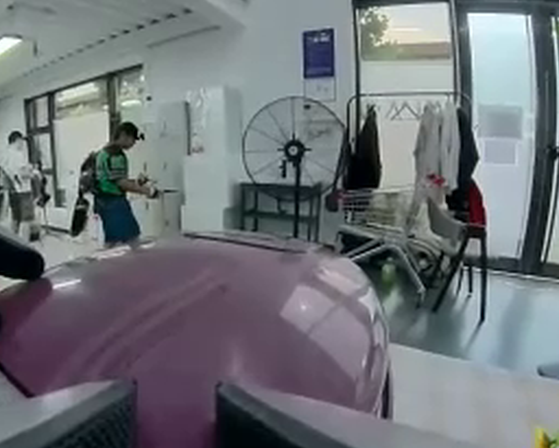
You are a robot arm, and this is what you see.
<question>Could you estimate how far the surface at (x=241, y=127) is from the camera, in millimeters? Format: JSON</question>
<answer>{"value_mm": 3352}</answer>
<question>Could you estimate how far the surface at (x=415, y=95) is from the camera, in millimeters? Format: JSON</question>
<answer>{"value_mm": 2980}</answer>
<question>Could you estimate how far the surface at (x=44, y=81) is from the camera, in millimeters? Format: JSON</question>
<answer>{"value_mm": 4071}</answer>
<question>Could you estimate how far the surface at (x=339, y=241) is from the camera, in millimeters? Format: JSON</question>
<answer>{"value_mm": 3136}</answer>
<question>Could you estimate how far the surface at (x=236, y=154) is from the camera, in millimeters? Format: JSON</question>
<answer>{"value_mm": 3303}</answer>
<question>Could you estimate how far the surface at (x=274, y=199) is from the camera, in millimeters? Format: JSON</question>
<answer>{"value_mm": 3366}</answer>
